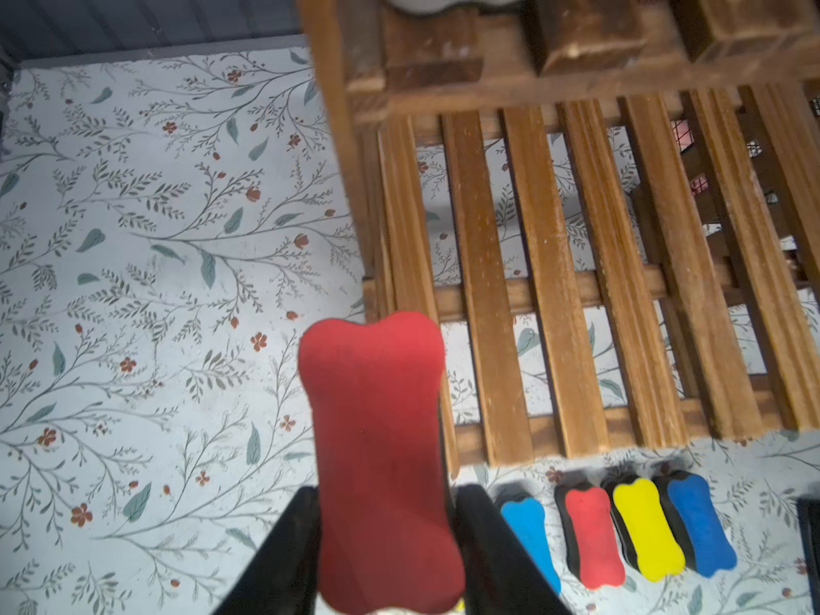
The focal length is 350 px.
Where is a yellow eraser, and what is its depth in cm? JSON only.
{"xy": [660, 558], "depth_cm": 27.8}
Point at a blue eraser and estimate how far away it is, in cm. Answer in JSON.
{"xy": [712, 556], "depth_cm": 27.7}
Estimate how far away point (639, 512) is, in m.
0.285
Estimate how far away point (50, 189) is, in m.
0.373
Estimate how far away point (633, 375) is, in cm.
18.3
